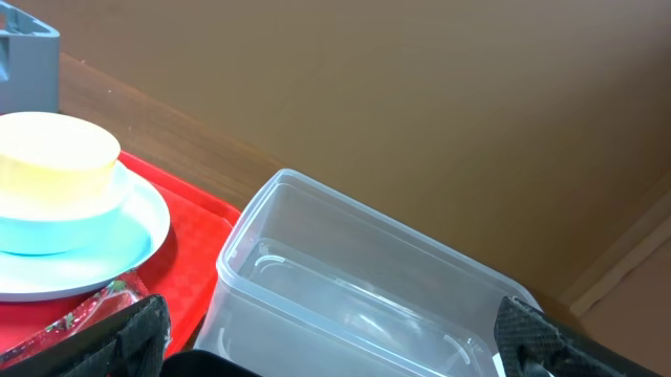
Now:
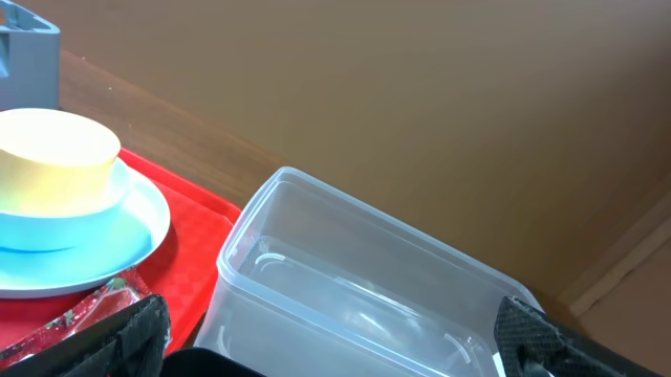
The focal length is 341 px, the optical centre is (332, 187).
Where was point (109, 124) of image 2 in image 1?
[109, 127]
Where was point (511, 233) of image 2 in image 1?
[510, 233]
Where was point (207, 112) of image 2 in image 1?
[206, 114]
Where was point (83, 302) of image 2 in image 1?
[83, 305]
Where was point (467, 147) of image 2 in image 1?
[466, 148]
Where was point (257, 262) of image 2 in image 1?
[257, 264]
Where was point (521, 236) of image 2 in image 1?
[521, 236]
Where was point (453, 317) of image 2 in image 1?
[453, 318]
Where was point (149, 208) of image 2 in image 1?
[149, 211]
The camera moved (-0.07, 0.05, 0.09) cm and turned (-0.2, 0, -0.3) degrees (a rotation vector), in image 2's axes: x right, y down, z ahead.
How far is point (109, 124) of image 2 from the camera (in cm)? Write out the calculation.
Same point in image 1: (109, 127)
Lens distortion: small
With the camera's turn undone = (109, 127) rotated by (0.2, 0, 0.3) degrees = (109, 125)
Parallax in y = 125 − 124 = 1 px, too small to triangulate
Depth ≈ 46.4 cm
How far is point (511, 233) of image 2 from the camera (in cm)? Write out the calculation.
Same point in image 1: (510, 233)
Lens distortion: small
With the camera's turn undone = (510, 233) rotated by (0.2, 0, 0.3) degrees = (510, 233)
Parallax in x = 510 − 511 = -1 px, too small to triangulate
Depth ≈ 63.6 cm
